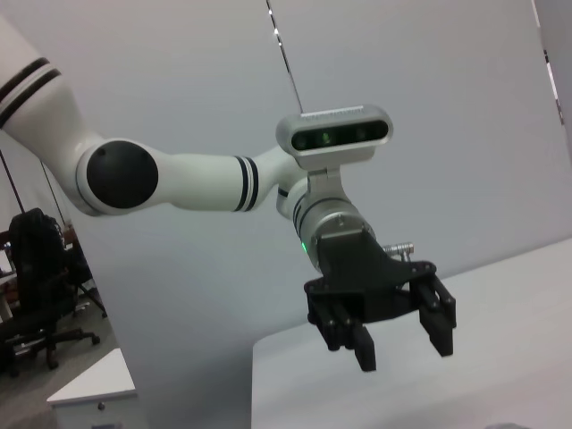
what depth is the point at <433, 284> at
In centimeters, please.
41.5 cm
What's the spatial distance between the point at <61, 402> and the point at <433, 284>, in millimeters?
1172 mm
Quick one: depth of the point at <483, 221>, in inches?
35.2 in
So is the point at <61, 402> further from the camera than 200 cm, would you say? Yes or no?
no
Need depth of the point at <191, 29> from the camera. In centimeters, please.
82.2 cm
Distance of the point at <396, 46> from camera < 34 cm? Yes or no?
no
